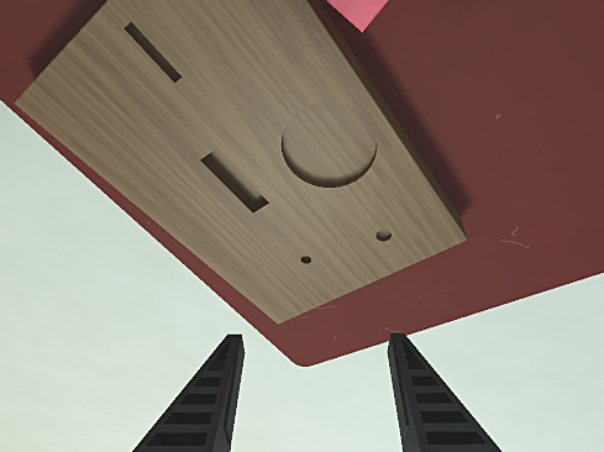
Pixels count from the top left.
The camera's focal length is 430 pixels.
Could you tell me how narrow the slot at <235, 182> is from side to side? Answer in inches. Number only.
0.5
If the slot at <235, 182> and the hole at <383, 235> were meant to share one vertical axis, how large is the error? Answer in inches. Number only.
3.6
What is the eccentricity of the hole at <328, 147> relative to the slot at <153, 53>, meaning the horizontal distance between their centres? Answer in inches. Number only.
3.7
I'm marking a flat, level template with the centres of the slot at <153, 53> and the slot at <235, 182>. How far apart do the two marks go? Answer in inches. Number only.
2.9
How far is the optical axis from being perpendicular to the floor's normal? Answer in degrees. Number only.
51
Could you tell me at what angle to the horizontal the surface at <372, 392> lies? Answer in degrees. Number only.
0
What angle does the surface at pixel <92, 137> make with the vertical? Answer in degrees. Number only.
90
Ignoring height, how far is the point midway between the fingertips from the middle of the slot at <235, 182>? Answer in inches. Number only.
2.1
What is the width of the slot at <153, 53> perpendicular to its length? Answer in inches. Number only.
0.2
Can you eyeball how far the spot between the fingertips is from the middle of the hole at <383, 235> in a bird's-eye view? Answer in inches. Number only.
2.3
